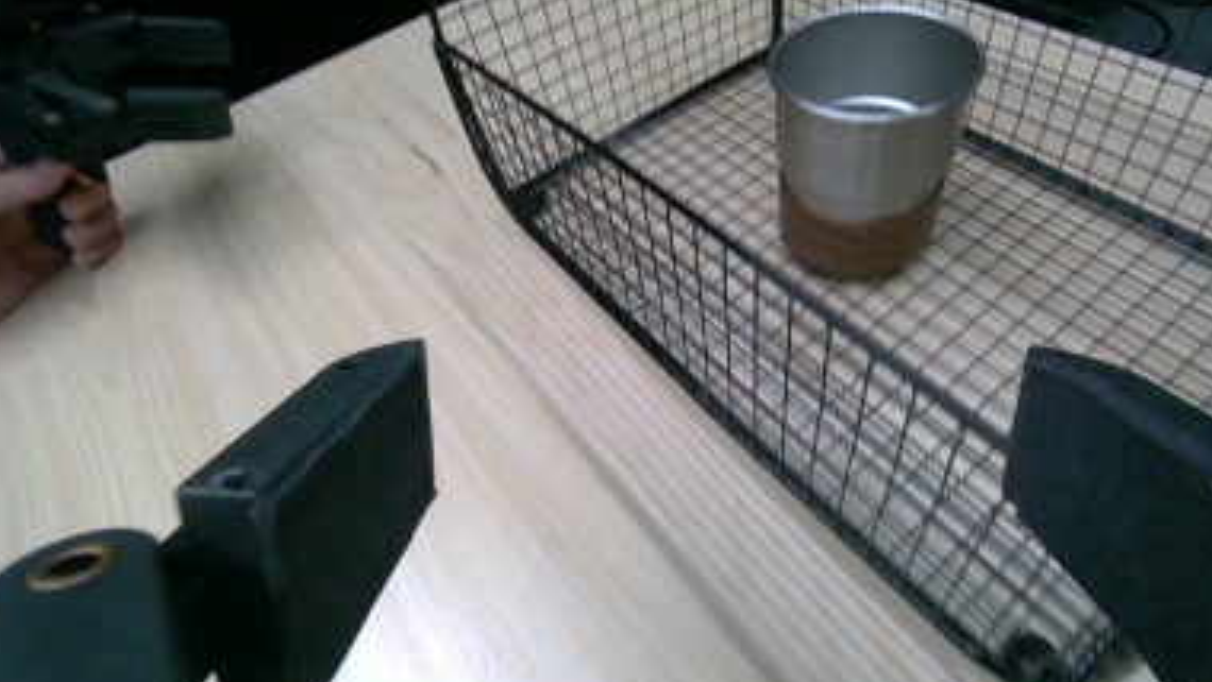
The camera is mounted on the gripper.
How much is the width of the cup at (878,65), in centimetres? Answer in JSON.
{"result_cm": 6.6}
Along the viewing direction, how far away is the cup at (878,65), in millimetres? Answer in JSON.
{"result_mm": 299}
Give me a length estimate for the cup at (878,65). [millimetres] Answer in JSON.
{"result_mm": 111}
